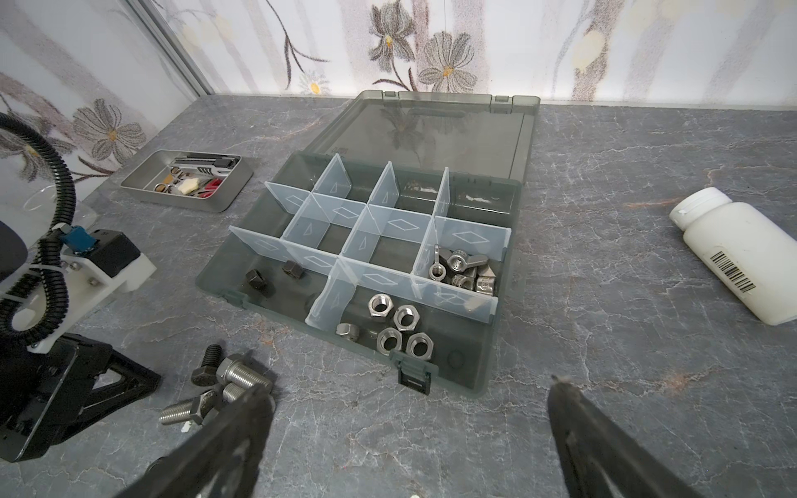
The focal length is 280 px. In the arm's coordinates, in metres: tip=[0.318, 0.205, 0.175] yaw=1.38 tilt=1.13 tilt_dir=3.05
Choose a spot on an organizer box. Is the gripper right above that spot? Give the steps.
Organizer box: at (457, 358)
Where the gripper would land: (445, 444)
Error right in the image ≈ 0.015 m
Error up in the image ≈ 0.058 m
Image right, in the arm's axes = (cos(yaw), sin(yaw)) = (cos(1.38), sin(1.38)) = (0.190, 0.982)
Image up, in the arm's axes = (-sin(yaw), cos(yaw)) = (-0.982, 0.190)
Move = error right * image right + error up * image up = 0.015 * (0.190, 0.982) + 0.058 * (-0.982, 0.190) = (-0.054, 0.026) m
Target = tip + move = (0.318, 0.205) + (-0.054, 0.026) = (0.264, 0.231) m
Distance to move = sqrt((-0.054)^2 + 0.026^2) = 0.060 m
Lined up (within 0.02 m)? 0.060 >= 0.02, so no
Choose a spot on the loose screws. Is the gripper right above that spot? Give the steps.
Loose screws: at (244, 375)
Where the gripper would land: (445, 444)
Error right in the image ≈ -0.181 m
Error up in the image ≈ 0.047 m
Image right, in the arm's axes = (cos(yaw), sin(yaw)) = (cos(1.38), sin(1.38)) = (0.190, 0.982)
Image up, in the arm's axes = (-sin(yaw), cos(yaw)) = (-0.982, 0.190)
Move = error right * image right + error up * image up = -0.181 * (0.190, 0.982) + 0.047 * (-0.982, 0.190) = (-0.081, -0.169) m
Target = tip + move = (0.318, 0.205) + (-0.081, -0.169) = (0.237, 0.036) m
Distance to move = sqrt((-0.081)^2 + (-0.169)^2) = 0.187 m
Lined up (within 0.02 m)? 0.187 >= 0.02, so no
